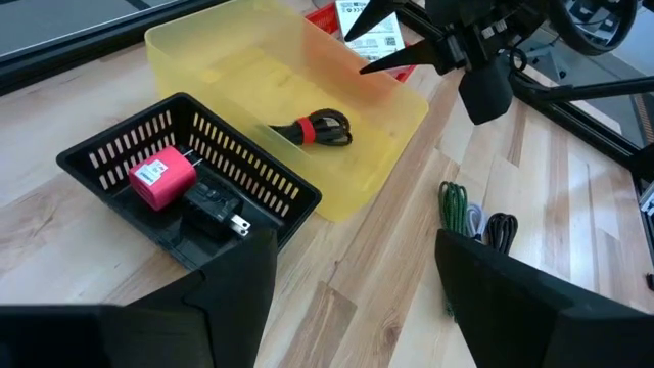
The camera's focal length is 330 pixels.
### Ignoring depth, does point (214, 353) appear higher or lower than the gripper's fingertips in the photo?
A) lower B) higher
A

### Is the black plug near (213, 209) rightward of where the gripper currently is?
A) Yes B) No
B

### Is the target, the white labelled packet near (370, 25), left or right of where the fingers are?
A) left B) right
B

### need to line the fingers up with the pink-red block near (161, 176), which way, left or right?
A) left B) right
A

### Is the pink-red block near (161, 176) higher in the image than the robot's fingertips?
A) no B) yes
B

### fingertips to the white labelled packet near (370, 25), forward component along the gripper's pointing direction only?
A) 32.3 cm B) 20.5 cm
B

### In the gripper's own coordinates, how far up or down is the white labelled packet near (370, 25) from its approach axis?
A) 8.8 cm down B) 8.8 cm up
B

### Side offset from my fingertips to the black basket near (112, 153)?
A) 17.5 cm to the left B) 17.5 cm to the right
A

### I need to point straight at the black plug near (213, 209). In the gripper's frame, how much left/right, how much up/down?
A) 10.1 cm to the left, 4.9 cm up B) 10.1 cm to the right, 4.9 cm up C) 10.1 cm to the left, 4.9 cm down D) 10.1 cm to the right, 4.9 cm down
C

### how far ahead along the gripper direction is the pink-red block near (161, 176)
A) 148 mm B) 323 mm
A

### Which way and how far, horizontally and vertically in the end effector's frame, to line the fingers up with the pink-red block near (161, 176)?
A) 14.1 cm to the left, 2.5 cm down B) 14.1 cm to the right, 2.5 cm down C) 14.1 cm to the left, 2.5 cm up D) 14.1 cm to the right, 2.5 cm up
A

